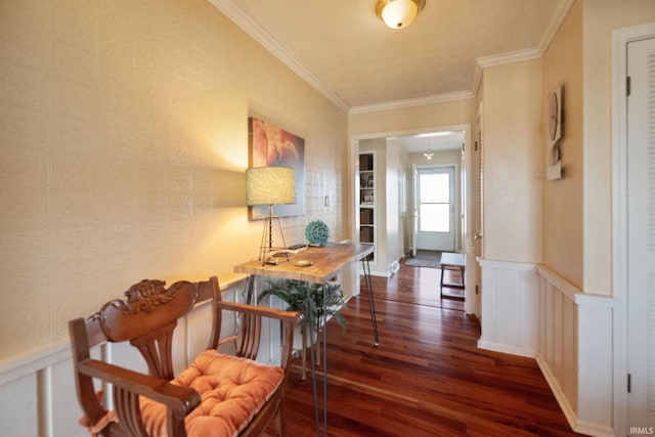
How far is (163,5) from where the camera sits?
1.28 metres

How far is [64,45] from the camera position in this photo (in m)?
0.94

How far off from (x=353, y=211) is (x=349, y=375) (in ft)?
6.49

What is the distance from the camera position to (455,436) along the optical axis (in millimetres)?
1433

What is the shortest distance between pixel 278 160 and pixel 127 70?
109 cm

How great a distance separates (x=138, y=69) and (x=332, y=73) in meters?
1.76

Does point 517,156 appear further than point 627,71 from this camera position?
Yes

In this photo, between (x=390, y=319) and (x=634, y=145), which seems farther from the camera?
(x=390, y=319)

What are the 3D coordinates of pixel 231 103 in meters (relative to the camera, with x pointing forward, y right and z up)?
(1.68, -0.60, 0.72)

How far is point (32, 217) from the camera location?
0.87m

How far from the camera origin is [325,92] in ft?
9.38

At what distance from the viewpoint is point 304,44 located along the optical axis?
6.82 feet

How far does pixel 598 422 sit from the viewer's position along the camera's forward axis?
1.44 m

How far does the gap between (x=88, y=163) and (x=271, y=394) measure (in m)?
1.13

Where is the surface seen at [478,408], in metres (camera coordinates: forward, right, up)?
(1.63, 0.91, -1.15)

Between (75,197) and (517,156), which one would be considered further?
(517,156)

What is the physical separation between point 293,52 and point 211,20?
781 millimetres

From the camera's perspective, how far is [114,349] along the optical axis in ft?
3.52

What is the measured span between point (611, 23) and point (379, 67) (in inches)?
58.3

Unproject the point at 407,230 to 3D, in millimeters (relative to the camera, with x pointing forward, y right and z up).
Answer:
(6777, 2025, -309)

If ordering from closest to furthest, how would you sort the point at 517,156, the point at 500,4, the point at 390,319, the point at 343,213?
the point at 500,4 < the point at 517,156 < the point at 390,319 < the point at 343,213

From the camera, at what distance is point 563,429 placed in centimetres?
148

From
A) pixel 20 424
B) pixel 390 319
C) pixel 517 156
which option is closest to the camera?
pixel 20 424
